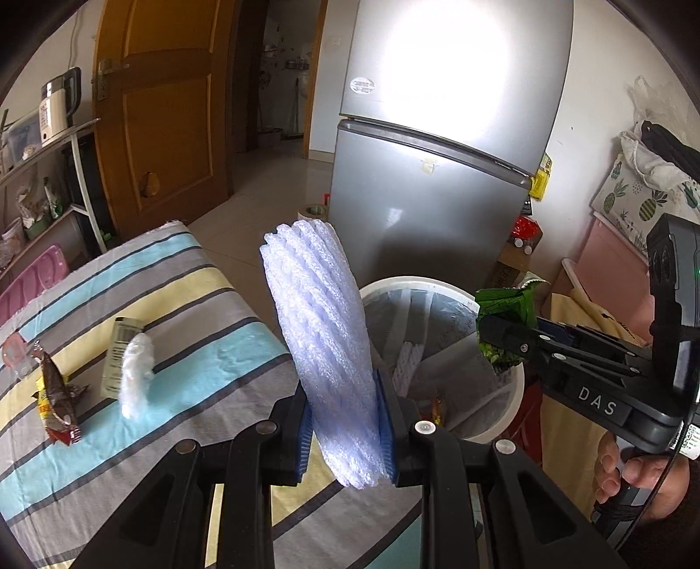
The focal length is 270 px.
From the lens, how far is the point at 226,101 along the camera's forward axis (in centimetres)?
104.4

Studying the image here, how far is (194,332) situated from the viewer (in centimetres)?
21.3

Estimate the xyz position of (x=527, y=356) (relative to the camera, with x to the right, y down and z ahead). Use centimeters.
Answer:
(10.1, 2.8, 12.5)

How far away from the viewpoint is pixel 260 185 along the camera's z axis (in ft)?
5.575

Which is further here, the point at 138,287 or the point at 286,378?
the point at 138,287

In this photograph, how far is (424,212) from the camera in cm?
60.7

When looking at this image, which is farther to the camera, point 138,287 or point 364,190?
point 364,190

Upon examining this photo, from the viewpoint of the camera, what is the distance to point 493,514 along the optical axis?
0.151ft

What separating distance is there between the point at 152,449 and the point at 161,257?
0.788 feet

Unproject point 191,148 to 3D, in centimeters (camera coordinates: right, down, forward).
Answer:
(-79.1, -80.2, 101.9)

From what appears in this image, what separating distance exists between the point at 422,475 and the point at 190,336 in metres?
0.217

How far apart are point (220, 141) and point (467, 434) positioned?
1.653 m

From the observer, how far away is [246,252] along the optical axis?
44.36 inches

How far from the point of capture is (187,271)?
26.6 cm

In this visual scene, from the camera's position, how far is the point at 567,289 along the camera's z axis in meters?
0.894

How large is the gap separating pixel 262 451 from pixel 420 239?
665 mm

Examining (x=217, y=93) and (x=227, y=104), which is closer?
(x=217, y=93)

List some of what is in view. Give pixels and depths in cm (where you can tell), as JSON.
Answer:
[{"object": "white foam net sleeve", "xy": [323, 332]}, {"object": "brown wrapper", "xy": [57, 394]}, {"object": "silver fridge", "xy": [437, 174], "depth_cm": 53.2}, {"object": "bin", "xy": [512, 394], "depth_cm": 26.3}, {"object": "striped tablecloth", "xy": [197, 306], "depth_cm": 23.4}, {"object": "paper packet", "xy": [117, 345], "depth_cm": 16.9}]
